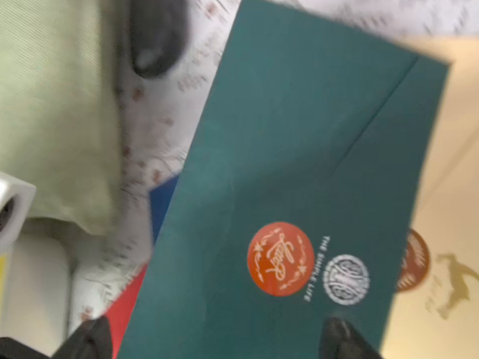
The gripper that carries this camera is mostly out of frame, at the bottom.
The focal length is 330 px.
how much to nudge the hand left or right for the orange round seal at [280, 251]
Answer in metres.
Right by 0.026 m
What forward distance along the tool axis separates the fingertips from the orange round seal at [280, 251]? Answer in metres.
0.045 m
